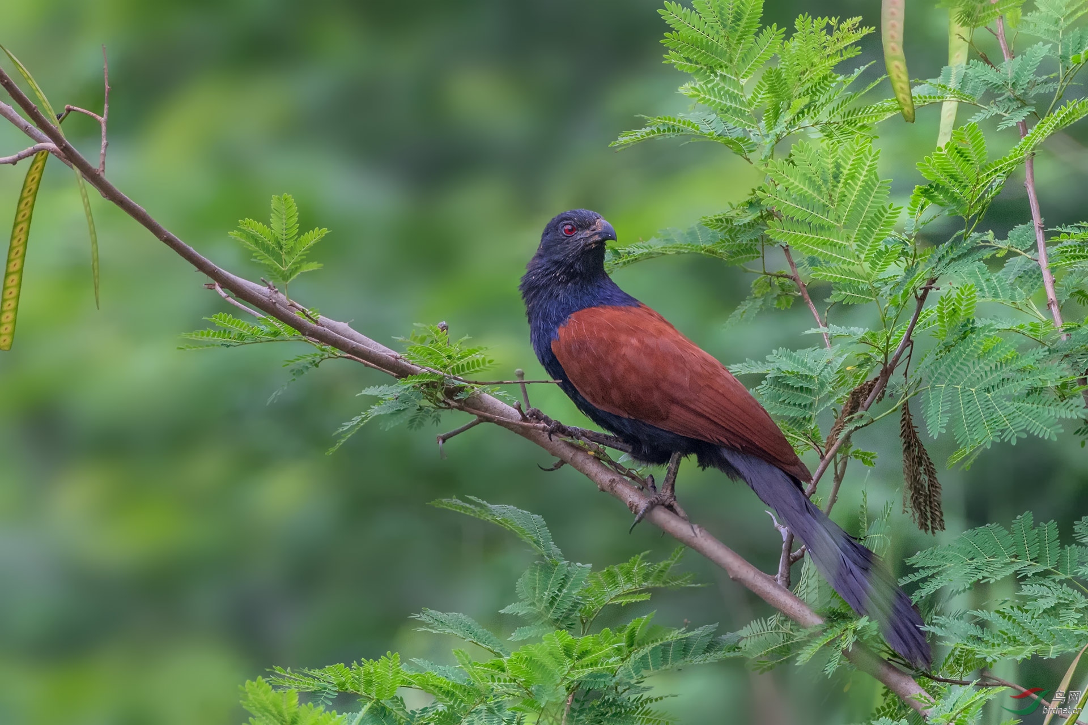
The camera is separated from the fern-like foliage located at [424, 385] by 81.1 centimeters.
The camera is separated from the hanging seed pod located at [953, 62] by 83.7 centimeters.
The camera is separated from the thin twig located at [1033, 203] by 79.0 centimeters.
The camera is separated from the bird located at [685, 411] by 96.1 centimeters.
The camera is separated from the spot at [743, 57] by 85.8 centimeters.
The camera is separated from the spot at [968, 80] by 82.6 centimeters.
